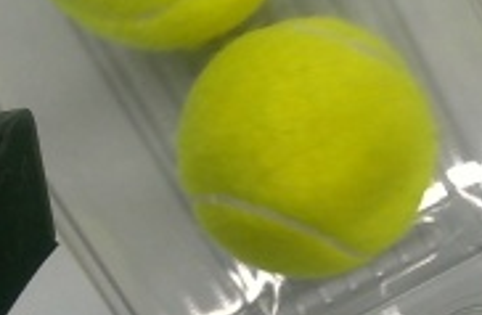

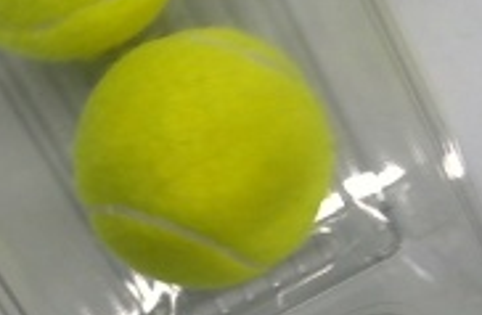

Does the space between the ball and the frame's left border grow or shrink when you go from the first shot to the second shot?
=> shrink
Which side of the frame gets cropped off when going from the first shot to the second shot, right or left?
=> left
